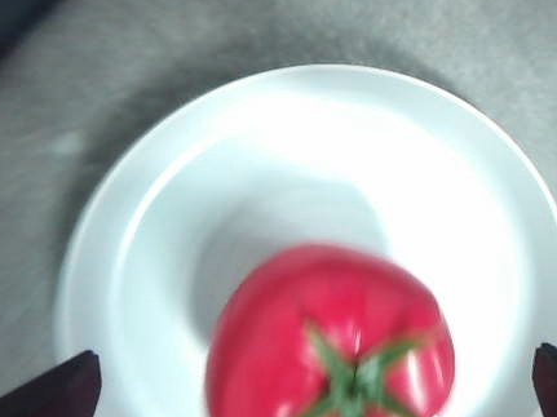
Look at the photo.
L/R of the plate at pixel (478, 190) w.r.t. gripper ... right
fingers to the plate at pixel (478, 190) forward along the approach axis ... 98 mm
